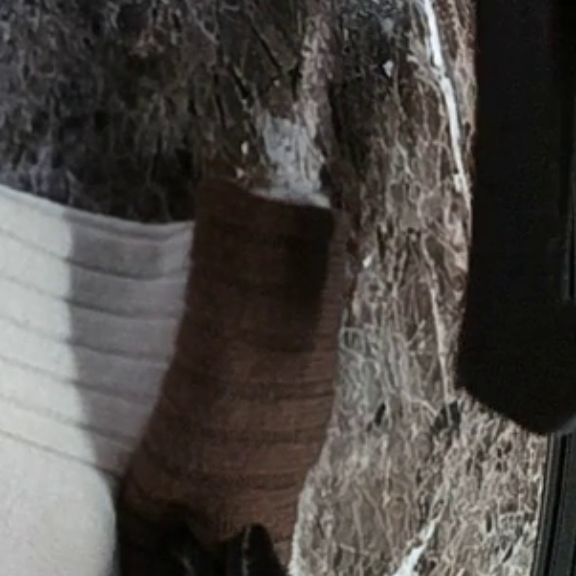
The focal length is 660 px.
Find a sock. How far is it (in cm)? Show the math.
Pixel: (230, 446)
Opposite edges: (202, 541), (291, 203)
Apparent size = sqrt((291 - 202)^2 + (541 - 203)^2) = 350 px
Physical size: about 5.2 cm
Distance from the camera = focal length * physical size / apparent size = 660 * 5.2 / 350 = 9.8 cm
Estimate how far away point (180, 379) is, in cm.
9.5
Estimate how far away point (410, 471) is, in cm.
14.4
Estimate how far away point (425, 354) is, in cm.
15.0
